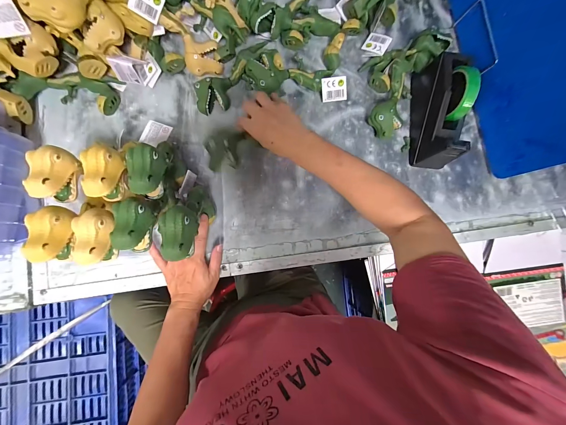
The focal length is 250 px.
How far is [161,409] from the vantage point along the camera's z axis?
0.356 m

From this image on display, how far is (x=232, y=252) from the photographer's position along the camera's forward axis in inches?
19.77

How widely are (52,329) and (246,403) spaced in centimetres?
73.4

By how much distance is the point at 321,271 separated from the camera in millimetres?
1187

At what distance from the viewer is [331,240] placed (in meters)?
0.523

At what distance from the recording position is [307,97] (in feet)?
1.791

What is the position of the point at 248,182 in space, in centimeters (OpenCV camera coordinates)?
(-7.0, -6.1, 51.6)

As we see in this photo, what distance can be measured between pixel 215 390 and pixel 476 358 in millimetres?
257

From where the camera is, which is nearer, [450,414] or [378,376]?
[450,414]

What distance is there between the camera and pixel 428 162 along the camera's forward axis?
0.515m

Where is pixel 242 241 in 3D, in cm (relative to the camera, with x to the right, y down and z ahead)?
(-8.1, 5.9, 50.7)

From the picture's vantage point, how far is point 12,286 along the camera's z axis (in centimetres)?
46.5

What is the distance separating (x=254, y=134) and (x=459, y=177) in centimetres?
46.8

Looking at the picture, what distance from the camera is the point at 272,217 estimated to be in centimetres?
51.7

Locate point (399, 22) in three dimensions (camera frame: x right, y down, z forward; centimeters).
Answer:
(26.8, -44.0, 58.1)

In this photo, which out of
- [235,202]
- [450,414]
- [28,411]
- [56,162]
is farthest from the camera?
[28,411]

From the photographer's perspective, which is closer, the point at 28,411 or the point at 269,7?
the point at 269,7

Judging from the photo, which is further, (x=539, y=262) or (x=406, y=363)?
(x=539, y=262)

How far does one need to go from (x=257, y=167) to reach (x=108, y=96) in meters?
0.310

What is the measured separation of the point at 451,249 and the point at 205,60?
537 millimetres

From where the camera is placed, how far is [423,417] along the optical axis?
0.180 metres

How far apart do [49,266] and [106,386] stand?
40.4 centimetres

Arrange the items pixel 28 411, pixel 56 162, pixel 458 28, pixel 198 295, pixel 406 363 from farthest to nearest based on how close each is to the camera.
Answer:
pixel 28 411 → pixel 458 28 → pixel 198 295 → pixel 56 162 → pixel 406 363
